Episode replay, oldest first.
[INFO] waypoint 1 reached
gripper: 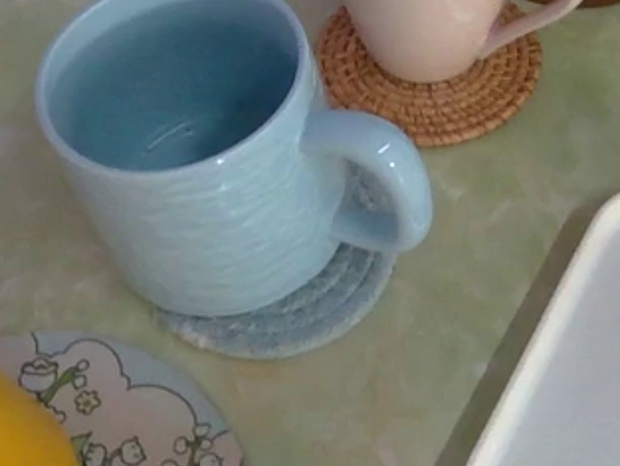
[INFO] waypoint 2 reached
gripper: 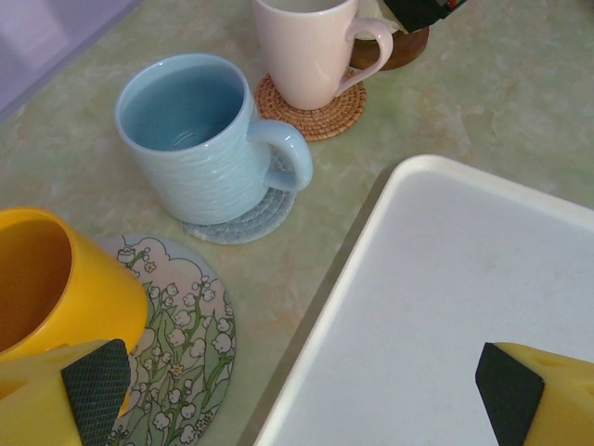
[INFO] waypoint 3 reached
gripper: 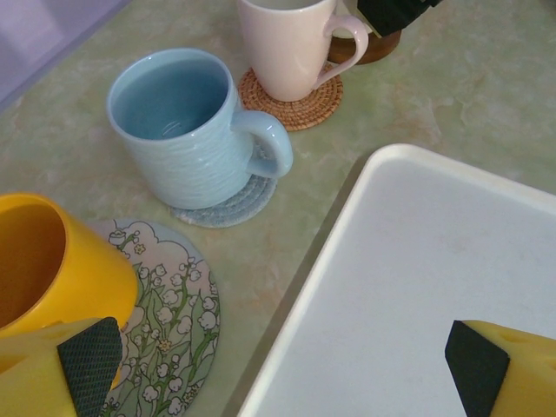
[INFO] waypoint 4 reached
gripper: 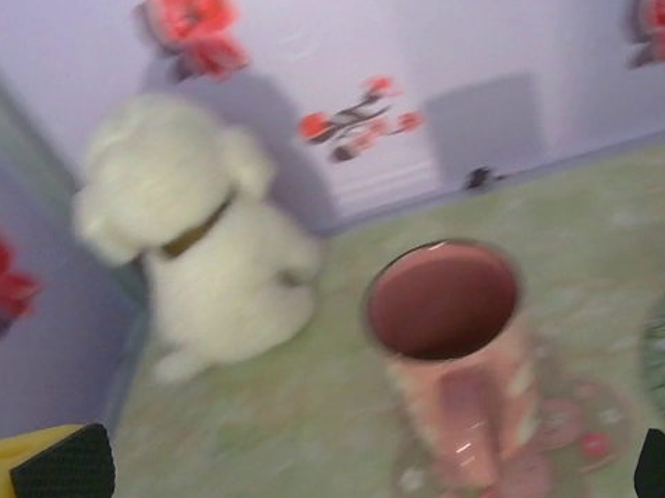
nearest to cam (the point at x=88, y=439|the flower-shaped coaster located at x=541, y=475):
the point at x=88, y=439
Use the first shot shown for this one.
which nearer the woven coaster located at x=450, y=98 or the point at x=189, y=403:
the point at x=189, y=403
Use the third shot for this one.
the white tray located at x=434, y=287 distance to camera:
25.2 centimetres
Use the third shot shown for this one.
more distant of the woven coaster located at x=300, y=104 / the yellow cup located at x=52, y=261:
the woven coaster
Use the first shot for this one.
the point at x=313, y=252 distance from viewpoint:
29.3 centimetres
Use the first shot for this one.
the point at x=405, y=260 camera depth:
31.4 centimetres
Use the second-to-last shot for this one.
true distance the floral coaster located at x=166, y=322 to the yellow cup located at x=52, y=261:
9.6 centimetres
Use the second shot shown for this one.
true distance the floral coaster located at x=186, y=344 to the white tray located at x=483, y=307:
20.9 centimetres
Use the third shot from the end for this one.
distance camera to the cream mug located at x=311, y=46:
26.7 centimetres
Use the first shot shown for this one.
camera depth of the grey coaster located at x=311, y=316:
30.0 centimetres
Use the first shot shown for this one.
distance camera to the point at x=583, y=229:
31.1 centimetres
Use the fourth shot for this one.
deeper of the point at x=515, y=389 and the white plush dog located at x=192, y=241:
the white plush dog located at x=192, y=241
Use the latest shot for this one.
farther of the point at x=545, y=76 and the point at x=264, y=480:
the point at x=545, y=76
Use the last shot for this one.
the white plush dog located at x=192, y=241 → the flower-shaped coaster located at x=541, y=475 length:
29.7 centimetres
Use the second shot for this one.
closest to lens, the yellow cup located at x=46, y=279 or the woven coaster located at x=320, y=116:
the yellow cup
